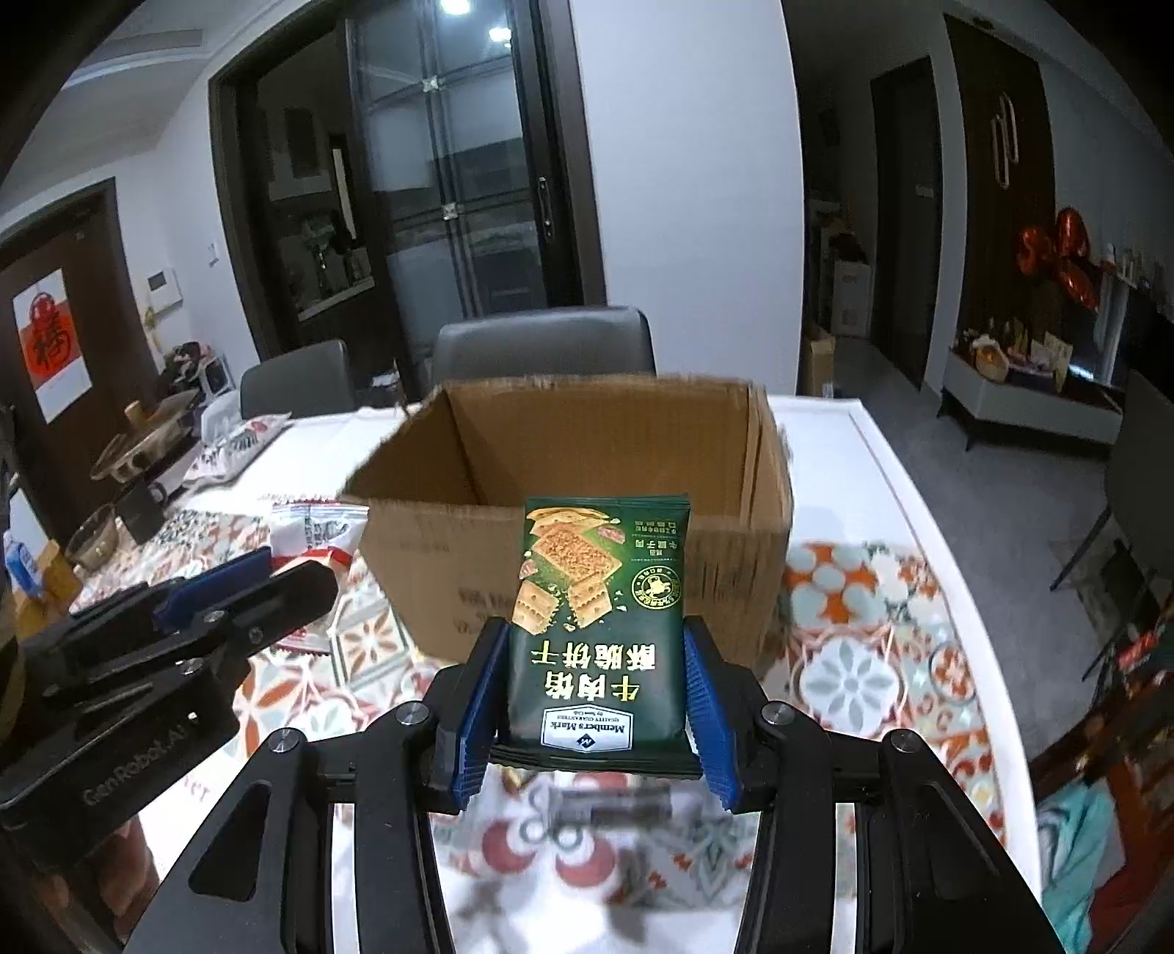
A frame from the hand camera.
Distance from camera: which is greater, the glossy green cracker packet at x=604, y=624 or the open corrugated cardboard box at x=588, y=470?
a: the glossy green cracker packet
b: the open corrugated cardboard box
b
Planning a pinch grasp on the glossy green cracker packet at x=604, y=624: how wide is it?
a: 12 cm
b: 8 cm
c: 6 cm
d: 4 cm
d
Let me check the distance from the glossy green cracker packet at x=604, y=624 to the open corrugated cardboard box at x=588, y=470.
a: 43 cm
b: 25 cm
b
